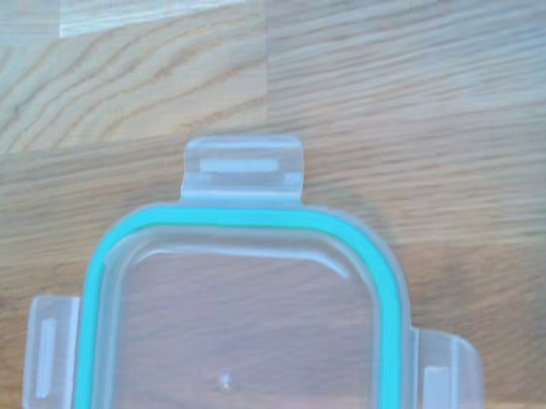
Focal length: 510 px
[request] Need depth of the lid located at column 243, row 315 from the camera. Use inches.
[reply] 7.6 inches.
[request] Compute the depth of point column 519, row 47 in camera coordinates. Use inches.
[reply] Approximately 7.0 inches.
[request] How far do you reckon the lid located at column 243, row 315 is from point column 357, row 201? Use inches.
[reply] 2.4 inches or so.
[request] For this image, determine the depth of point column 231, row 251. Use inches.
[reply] Its depth is about 7.8 inches.
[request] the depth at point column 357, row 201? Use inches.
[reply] 7.4 inches, roughly.
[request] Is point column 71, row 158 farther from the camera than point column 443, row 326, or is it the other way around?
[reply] That's point column 71, row 158.
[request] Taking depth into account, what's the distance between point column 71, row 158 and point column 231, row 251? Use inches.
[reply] Just about 3.5 inches.
